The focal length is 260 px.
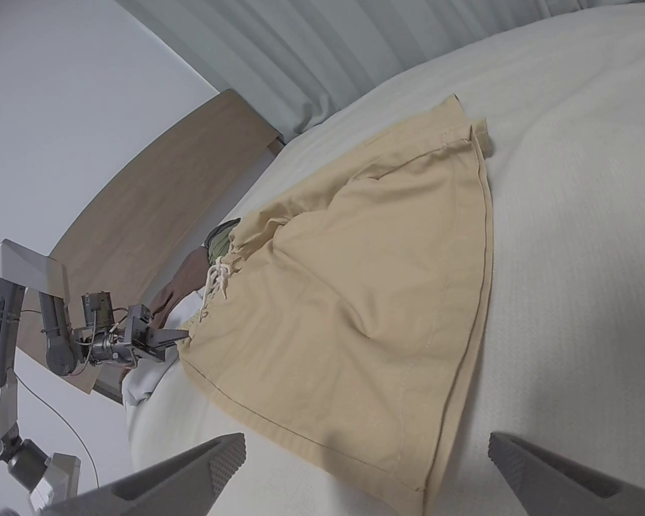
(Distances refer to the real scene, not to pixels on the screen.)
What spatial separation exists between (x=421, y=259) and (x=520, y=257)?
2.44 inches

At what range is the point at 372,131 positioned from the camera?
50.4 centimetres

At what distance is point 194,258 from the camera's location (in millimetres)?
659

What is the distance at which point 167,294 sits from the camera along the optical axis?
2.039ft

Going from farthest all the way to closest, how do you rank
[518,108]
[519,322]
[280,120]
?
[280,120]
[518,108]
[519,322]

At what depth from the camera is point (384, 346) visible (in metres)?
0.138

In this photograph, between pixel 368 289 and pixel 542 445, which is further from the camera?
pixel 368 289

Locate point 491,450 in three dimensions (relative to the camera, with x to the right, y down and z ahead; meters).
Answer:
(0.062, 0.070, 0.067)

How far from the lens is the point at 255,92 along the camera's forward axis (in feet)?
4.239

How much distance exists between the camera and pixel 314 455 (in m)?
0.124

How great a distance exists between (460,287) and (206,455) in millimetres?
139

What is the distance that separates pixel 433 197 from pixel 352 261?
0.258 ft

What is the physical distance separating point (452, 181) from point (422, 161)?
3.3 centimetres

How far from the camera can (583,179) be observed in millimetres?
109

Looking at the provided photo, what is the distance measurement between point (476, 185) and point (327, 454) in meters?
0.197

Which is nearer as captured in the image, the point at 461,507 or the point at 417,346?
the point at 461,507

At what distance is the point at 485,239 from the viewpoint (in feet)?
0.454

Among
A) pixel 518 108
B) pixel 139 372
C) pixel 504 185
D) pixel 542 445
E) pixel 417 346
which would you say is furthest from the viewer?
pixel 139 372

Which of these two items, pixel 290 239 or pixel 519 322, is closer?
pixel 519 322

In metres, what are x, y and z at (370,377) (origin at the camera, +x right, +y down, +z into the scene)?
(0.026, 0.066, 0.132)

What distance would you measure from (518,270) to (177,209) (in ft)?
4.051

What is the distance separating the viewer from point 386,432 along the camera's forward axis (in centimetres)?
10.5

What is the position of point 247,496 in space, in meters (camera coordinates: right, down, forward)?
(-0.061, 0.162, 0.136)
